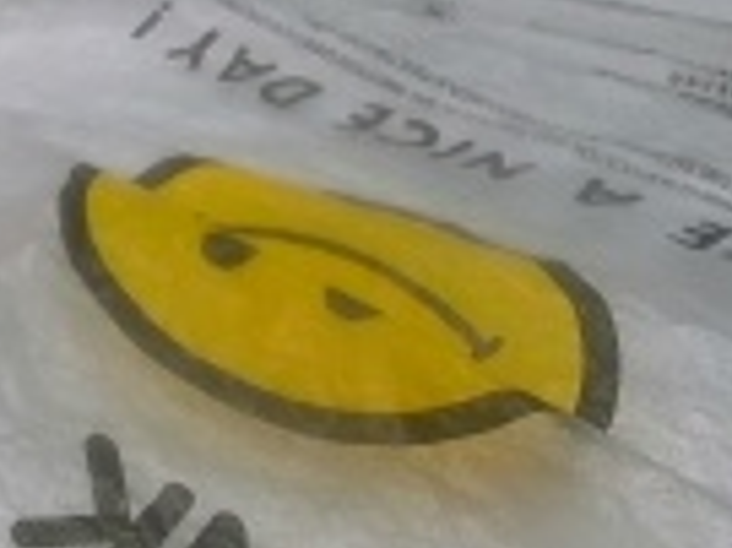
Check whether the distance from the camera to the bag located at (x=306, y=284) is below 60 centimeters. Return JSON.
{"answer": true}

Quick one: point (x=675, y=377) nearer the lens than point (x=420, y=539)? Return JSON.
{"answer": false}

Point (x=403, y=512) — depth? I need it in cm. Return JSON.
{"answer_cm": 21.1}

